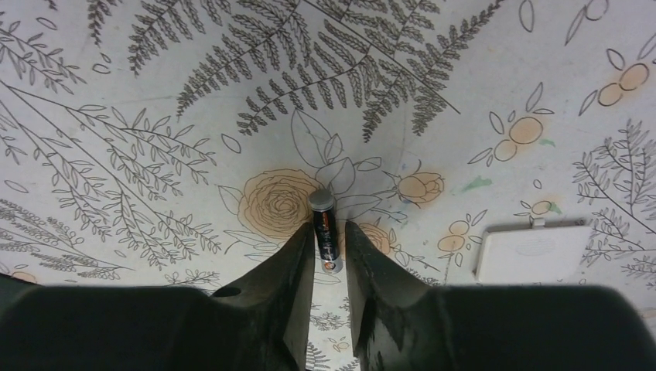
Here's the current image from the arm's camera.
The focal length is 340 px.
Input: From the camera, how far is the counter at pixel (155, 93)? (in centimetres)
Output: 11.1
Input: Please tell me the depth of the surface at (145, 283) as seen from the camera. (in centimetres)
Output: 16.9
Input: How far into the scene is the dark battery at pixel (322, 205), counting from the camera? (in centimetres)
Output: 13.6
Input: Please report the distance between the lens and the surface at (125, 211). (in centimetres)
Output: 14.1
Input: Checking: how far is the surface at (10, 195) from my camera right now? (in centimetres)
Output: 13.4
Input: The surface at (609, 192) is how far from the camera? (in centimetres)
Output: 14.5
